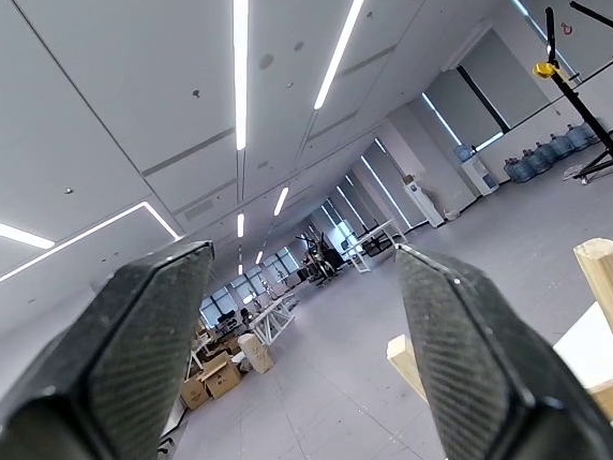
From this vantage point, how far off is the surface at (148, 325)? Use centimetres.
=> approximately 6.5 cm
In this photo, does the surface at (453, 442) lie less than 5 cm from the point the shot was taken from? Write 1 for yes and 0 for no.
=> 0
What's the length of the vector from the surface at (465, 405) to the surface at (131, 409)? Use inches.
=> approximately 2.4 in
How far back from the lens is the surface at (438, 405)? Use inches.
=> approximately 2.9 in
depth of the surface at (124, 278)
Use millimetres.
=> approximately 68 mm
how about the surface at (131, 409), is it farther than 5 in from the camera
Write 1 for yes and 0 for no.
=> 0
